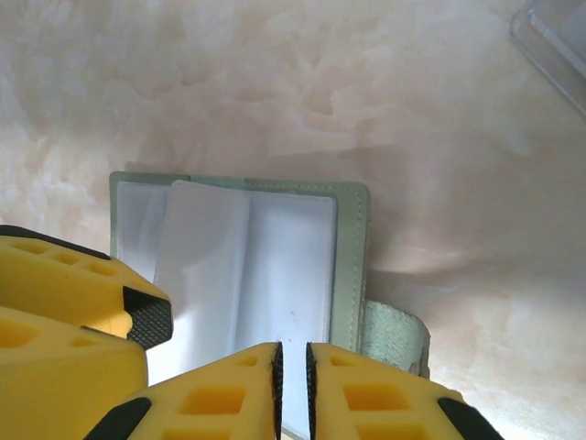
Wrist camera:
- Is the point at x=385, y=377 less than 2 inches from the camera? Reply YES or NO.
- NO
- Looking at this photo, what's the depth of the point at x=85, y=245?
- It's roughly 9.3 inches from the lens.
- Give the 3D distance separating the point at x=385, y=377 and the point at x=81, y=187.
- Approximately 9.2 inches.
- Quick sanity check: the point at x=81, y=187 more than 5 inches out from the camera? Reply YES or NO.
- YES
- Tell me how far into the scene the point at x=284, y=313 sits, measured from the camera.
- I'd say 5.9 inches.
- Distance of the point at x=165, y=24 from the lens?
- Roughly 7.3 inches.
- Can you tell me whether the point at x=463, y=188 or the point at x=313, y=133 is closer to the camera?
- The point at x=463, y=188, by the look of it.
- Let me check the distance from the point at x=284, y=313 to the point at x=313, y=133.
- It's about 3.0 inches.
